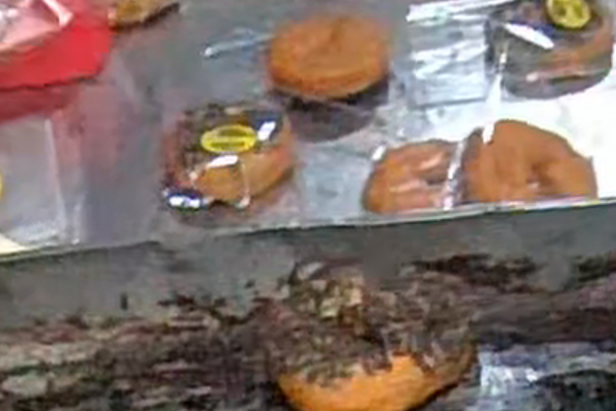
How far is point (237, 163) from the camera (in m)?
0.890
